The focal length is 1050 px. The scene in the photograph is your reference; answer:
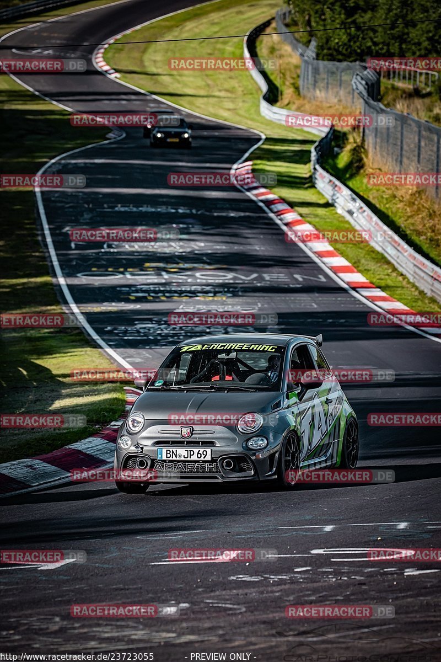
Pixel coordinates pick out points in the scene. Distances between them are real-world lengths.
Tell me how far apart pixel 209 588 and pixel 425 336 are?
49.9 ft

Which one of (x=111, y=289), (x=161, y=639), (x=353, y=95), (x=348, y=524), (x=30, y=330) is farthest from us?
(x=353, y=95)

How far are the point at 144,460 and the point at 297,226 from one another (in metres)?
23.6

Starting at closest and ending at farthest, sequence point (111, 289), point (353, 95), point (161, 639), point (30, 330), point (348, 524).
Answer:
point (161, 639), point (348, 524), point (30, 330), point (111, 289), point (353, 95)

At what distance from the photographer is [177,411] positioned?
9.84 m

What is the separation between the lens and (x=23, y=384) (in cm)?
1659

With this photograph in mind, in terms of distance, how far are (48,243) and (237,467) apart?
22.7 meters

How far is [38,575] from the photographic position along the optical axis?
7016mm

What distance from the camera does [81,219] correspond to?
34406mm

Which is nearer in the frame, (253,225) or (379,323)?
(379,323)

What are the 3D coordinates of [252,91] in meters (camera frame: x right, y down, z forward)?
(1.99, -14.76, 64.62)

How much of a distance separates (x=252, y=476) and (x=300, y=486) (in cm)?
80

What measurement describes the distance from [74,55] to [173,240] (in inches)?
1849

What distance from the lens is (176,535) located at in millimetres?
8047

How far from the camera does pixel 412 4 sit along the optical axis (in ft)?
155

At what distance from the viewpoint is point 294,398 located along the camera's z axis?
10297 millimetres

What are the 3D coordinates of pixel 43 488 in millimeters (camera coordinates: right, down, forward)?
(-1786, 1586, 10547)

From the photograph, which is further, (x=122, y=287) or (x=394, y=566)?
(x=122, y=287)

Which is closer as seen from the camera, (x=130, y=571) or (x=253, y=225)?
(x=130, y=571)

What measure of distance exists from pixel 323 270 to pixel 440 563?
69.4 ft

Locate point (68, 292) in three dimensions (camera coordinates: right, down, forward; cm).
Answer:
(-371, -95, 2559)

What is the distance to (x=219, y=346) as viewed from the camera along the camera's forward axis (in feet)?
35.9

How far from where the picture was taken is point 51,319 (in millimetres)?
22781
